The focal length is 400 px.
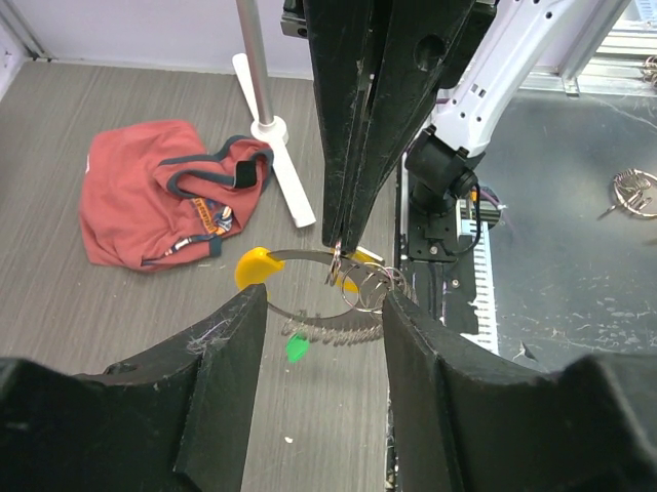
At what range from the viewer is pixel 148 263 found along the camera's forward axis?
1.736 feet

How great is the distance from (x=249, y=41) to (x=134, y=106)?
1.049 ft

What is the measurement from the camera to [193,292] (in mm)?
548

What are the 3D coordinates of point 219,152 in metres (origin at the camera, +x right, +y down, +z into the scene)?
(-0.173, -0.151, 0.633)

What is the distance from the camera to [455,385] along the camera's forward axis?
0.063m

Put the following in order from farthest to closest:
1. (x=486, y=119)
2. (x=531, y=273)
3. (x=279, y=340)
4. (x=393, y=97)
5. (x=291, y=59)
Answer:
(x=291, y=59) > (x=531, y=273) > (x=279, y=340) > (x=486, y=119) > (x=393, y=97)

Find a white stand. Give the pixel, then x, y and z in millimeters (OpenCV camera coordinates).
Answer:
(272, 130), at (-88, -183, 628)

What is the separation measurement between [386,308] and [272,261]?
0.078 meters

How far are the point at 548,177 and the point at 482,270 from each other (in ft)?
0.667

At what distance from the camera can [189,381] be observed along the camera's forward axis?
0.065 metres

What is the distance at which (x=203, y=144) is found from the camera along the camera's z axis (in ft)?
2.149

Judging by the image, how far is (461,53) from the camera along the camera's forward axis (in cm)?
14.7

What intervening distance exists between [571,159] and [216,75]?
0.624m

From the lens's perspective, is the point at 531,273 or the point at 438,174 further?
the point at 531,273

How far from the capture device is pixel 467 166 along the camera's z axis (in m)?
0.474

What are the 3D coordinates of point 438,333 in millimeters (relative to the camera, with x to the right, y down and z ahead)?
(26, 21, 96)

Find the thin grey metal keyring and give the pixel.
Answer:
(331,334)

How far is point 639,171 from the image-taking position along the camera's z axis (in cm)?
62.4

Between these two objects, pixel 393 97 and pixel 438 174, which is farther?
pixel 438 174

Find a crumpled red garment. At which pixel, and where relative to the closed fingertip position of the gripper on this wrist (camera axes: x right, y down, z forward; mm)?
(154, 210), offset (-244, -69, 417)
